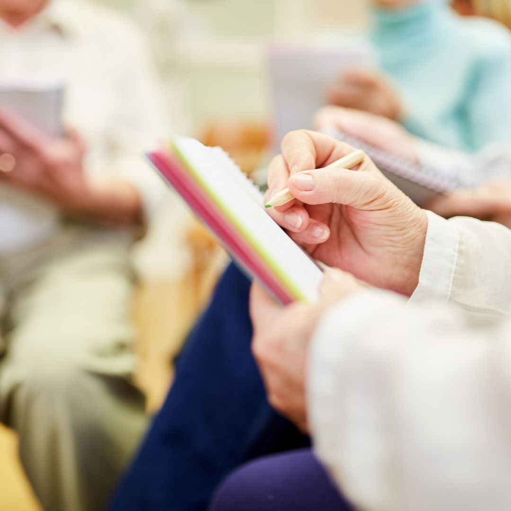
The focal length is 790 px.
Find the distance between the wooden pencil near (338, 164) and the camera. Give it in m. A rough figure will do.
0.58 m
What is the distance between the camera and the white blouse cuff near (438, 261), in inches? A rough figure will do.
23 in
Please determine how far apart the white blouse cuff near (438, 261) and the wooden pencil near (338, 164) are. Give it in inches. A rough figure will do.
4 in
